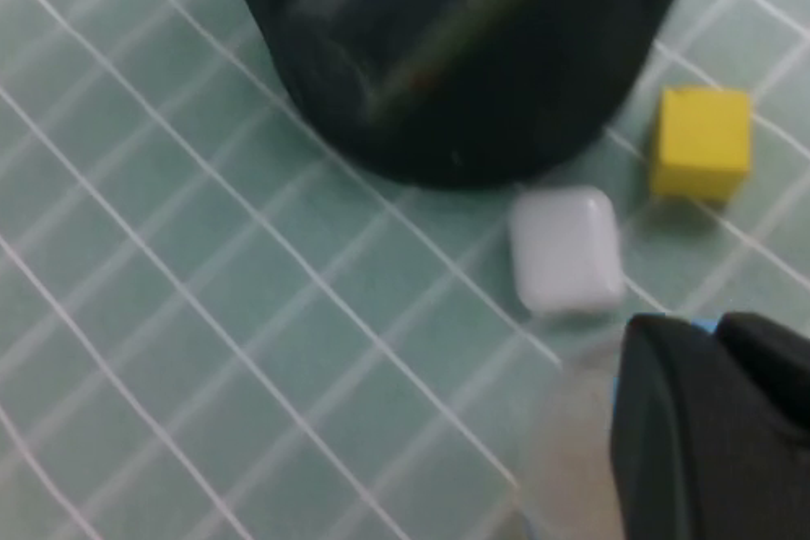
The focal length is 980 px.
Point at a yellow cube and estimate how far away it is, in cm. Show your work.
Location: (701, 160)
Edges: (697, 197), (710, 89)
Size in pixels = √((710 − 697)² + (197 − 89)²) = 109 px
Real size ≈ 4.5 cm
Depth = focal length × real size ÷ size in pixels = 980 × 4.5 ÷ 109 = 40.5 cm
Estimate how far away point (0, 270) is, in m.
0.47
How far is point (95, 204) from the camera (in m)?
0.47
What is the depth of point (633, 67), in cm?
41.9
